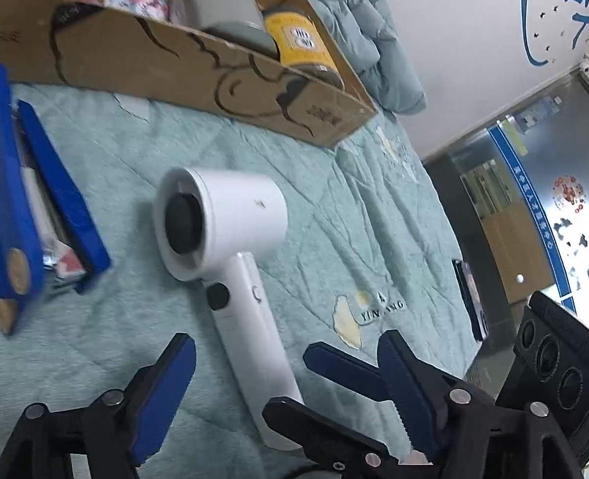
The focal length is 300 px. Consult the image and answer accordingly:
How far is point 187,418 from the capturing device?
0.419ft

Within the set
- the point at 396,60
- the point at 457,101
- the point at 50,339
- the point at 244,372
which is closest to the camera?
the point at 50,339

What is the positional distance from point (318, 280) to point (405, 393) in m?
0.16

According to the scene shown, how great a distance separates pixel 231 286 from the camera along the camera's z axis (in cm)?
15.1

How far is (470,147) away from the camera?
7.524ft

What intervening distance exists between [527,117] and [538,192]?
0.66 metres

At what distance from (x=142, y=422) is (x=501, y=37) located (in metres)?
2.07

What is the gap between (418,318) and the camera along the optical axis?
335 millimetres

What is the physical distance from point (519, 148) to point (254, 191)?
275.0cm

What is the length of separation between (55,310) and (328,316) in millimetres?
192

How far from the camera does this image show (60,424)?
53mm

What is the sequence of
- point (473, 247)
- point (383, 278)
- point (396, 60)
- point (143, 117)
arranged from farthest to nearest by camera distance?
point (473, 247)
point (396, 60)
point (383, 278)
point (143, 117)

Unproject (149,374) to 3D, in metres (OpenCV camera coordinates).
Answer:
(-0.044, 0.041, 0.078)

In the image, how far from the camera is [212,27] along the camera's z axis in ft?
0.56

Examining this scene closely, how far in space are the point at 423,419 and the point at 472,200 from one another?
2.74 meters

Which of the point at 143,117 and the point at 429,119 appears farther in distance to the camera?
the point at 429,119

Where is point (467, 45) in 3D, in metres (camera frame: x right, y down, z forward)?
(0.968, -1.092, 1.227)

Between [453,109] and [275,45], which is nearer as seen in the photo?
[275,45]

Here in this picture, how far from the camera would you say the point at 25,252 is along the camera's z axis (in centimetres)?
7.2

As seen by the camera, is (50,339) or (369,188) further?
(369,188)

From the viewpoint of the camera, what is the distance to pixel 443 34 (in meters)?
1.14

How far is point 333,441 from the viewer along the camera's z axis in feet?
0.34

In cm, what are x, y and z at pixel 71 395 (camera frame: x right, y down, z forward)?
(-10.3, 7.0, 9.7)
